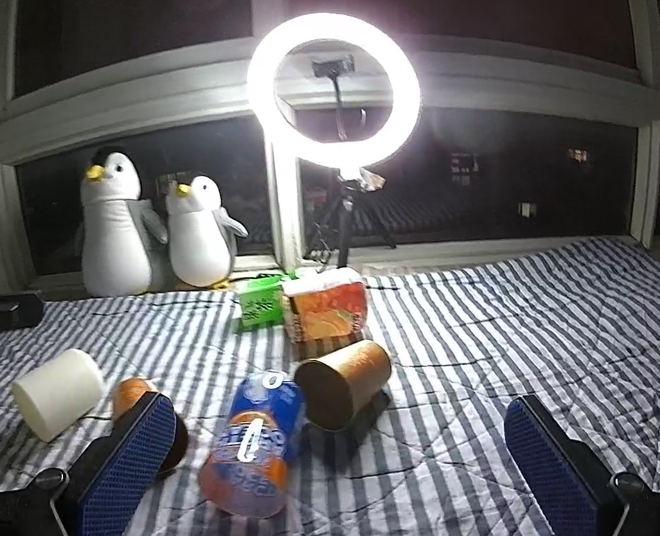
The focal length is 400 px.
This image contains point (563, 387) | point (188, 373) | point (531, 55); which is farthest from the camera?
point (531, 55)

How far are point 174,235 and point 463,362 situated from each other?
53.4 cm

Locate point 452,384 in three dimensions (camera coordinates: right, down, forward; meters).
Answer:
(0.130, 0.123, 0.398)

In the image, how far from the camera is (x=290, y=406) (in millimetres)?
315

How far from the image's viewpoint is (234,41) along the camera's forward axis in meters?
0.621

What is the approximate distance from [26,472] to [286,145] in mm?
589

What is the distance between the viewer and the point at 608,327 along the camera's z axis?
0.450 meters

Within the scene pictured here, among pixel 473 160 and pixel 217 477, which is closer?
pixel 217 477

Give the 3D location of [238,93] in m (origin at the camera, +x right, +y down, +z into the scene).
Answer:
(-0.164, -0.313, 0.653)

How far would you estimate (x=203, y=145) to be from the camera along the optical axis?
0.731m

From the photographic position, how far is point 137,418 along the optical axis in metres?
0.093

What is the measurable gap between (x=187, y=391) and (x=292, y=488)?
18.7cm

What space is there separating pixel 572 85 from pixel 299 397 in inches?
31.71

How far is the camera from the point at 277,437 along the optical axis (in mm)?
278

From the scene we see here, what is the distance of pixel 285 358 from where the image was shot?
471mm

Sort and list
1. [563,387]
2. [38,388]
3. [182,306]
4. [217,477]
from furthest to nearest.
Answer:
[182,306] → [563,387] → [38,388] → [217,477]

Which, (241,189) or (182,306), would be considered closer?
(182,306)

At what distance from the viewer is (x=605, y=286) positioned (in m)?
0.536

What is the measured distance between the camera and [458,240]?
836 mm

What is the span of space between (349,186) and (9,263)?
0.829 metres

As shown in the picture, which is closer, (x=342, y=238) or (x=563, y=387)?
(x=563, y=387)

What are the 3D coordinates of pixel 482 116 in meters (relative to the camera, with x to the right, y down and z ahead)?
(0.313, -0.314, 0.737)

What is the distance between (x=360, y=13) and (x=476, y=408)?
0.695 metres
